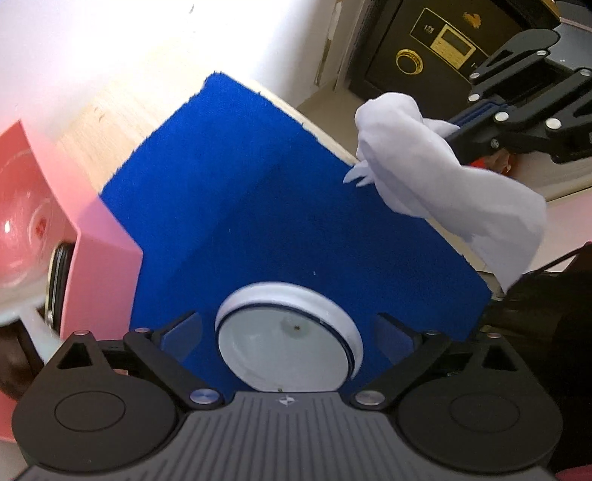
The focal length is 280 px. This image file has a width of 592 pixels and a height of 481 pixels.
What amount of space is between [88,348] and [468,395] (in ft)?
0.36

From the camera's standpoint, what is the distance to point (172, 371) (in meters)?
0.07

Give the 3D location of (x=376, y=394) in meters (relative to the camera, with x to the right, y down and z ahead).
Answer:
(0.020, 0.038, 0.060)

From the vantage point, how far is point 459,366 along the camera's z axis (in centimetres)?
7.4

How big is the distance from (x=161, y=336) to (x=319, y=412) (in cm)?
7.1

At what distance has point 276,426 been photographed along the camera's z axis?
1.90 inches

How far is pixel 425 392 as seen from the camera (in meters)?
0.06

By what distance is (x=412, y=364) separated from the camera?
2.81 inches

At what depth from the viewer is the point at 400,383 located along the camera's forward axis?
0.06 meters

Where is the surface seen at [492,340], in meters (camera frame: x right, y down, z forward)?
(0.069, 0.034, 0.076)

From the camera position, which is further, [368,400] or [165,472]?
[368,400]

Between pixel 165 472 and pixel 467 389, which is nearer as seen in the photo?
pixel 165 472

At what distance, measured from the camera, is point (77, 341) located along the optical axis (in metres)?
0.07

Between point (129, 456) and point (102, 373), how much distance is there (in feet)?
0.10

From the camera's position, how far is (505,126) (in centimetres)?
13.2

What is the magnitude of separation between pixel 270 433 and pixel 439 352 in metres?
0.06

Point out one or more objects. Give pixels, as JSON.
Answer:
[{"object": "clear glass bowl", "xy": [20, 221]}, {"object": "black safe", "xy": [427, 52]}, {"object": "tabletop", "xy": [118, 127]}, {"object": "container", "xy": [288, 334]}, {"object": "blue mat", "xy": [258, 206]}]

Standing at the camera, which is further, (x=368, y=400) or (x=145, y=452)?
(x=368, y=400)
